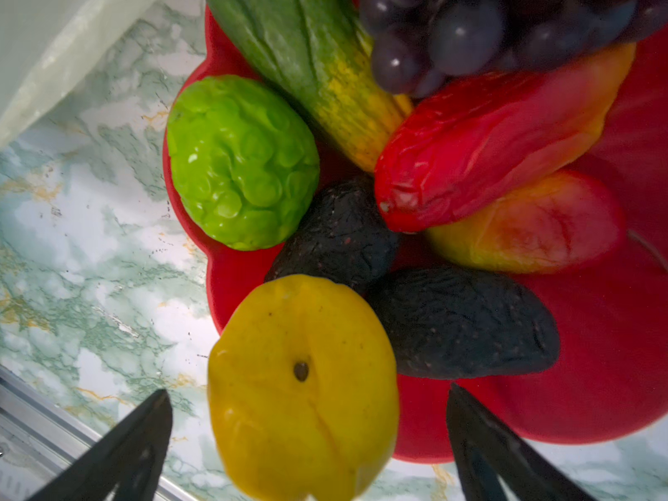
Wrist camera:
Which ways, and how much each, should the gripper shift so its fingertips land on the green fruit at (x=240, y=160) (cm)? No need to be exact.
2 cm left, 7 cm up and 4 cm forward.
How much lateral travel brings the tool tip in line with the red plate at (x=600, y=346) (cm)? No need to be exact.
It comes to 13 cm right.
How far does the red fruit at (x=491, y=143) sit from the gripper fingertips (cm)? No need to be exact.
Around 10 cm to the red fruit at (x=491, y=143).
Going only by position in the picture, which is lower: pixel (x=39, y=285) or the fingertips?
The fingertips are lower in the picture.
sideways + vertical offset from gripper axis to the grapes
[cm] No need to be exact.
It needs 5 cm right and 10 cm up.
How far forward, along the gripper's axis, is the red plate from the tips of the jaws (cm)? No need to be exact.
Still 3 cm.
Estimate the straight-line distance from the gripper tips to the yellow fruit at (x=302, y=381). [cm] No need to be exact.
Looks like 1 cm.
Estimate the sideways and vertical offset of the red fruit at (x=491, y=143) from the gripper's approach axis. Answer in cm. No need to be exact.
It's 6 cm right and 7 cm up in the gripper's frame.
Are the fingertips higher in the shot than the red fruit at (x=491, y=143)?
No.
